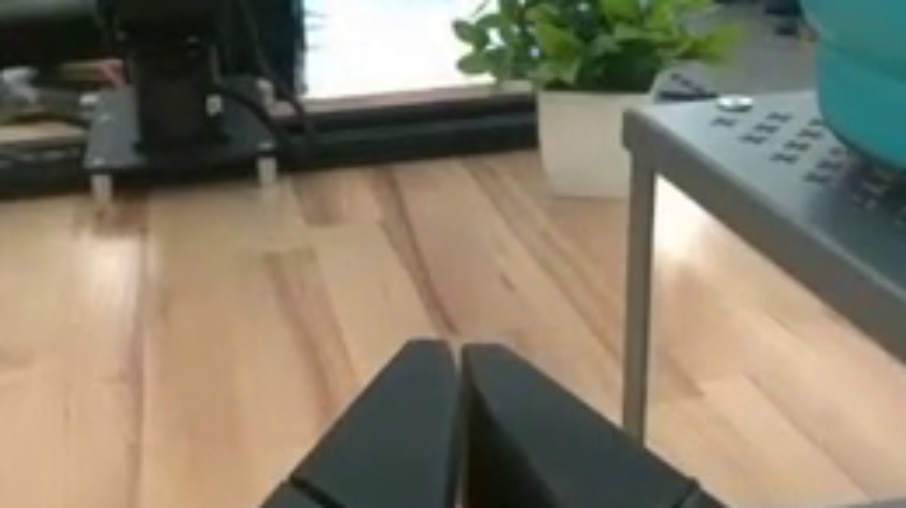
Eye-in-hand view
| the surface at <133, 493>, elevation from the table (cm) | 0.0 |
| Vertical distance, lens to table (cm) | 25.6 |
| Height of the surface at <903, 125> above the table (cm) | 18.1 |
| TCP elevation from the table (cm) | 19.9 |
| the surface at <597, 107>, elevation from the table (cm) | 5.8 |
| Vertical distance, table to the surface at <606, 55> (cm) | 9.1 |
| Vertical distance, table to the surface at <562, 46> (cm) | 9.6 |
